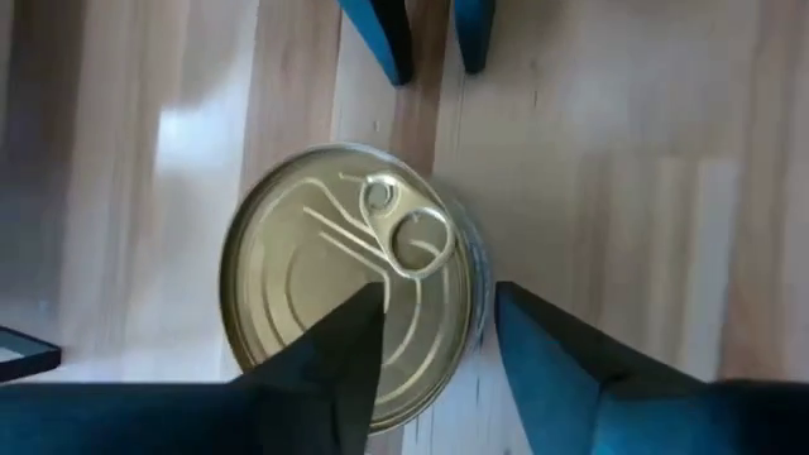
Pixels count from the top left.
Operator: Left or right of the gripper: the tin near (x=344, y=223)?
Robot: Left.
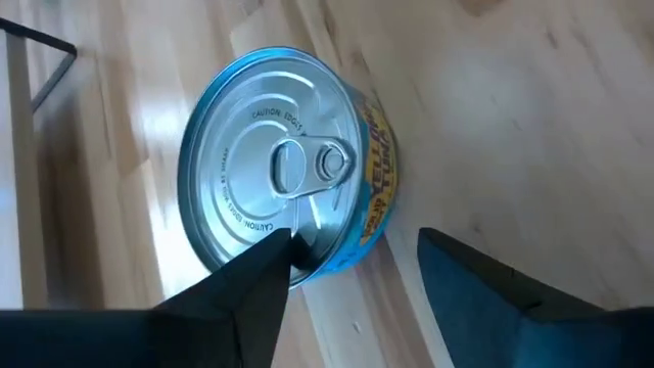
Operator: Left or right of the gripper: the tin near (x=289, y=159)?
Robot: Left.
